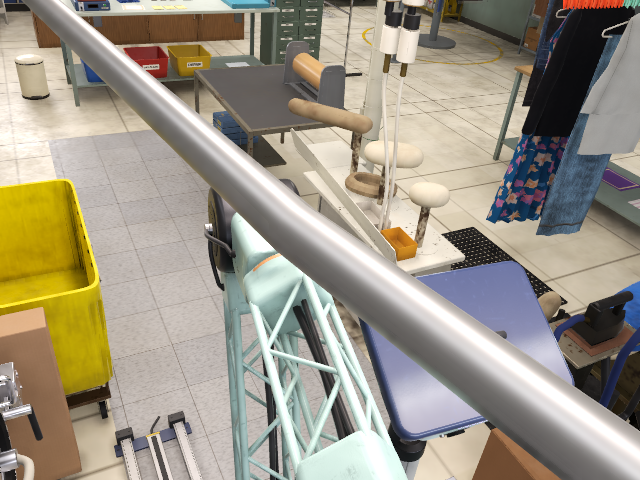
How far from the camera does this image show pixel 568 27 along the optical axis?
10.135ft

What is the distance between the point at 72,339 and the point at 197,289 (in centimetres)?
118.2

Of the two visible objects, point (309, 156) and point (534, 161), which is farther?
point (534, 161)

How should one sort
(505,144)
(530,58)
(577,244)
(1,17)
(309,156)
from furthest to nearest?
(530,58) → (1,17) → (505,144) → (577,244) → (309,156)

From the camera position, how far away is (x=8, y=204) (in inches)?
106.01

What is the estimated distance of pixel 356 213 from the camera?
8.674ft

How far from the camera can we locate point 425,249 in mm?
2542

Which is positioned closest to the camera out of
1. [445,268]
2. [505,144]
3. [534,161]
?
[445,268]

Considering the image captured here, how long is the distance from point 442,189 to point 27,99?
15.491 ft

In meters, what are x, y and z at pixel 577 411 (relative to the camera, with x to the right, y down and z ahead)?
(0.105, 0.070, 0.232)

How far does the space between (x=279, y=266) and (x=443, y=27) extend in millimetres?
9842

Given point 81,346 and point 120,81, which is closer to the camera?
point 120,81

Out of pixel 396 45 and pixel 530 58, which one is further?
pixel 530 58

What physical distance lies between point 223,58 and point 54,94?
6.047 feet

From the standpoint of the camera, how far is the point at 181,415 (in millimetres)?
2536

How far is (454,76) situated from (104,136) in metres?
4.46

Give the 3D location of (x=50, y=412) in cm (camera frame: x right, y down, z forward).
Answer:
(-99.6, 63.7, 209.4)

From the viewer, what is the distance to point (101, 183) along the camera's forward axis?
428.9 centimetres

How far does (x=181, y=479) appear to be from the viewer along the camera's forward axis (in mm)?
2347

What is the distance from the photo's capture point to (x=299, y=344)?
3.05m

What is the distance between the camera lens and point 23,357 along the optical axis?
1914mm

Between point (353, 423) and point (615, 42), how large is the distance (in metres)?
2.34

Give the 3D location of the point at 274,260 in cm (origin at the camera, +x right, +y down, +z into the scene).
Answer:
(-4.8, 2.2, 59.8)
